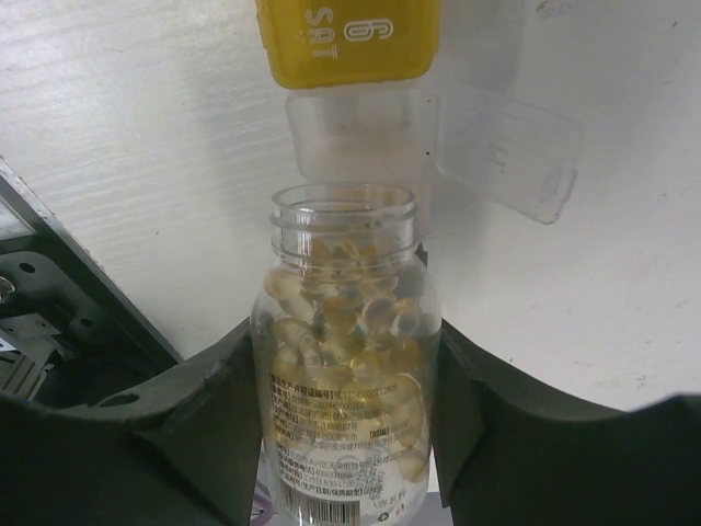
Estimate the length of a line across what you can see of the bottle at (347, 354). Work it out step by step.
Physical span ~ 4.6 cm
Edge pixels: (254, 354), (435, 354)
Span in pixels = 435 - 254 = 181 px
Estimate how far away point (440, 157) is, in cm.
14.8
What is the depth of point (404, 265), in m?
0.10
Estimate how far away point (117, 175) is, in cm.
15.6
